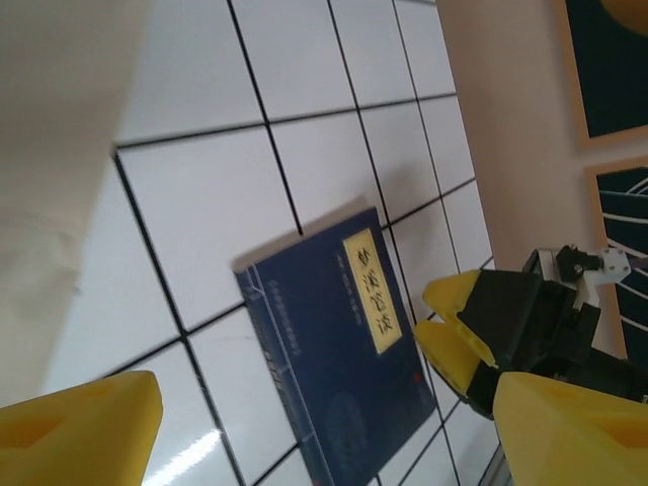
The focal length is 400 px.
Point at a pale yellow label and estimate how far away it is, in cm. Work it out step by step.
Position in the image: (360, 248)
Edges: (356, 234), (390, 345)
Span in pixels = sqrt((390 - 356)**2 + (345 - 234)**2) = 116 px
Actual span ~ 9.3 cm
Depth = focal length * actual span / span in pixels = 400 * 9.3 / 116 = 32.1 cm
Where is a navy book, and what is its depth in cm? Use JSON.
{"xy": [322, 299], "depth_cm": 26.9}
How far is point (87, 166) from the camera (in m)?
0.17
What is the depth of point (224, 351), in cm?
22.5
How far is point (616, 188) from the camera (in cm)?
43.6
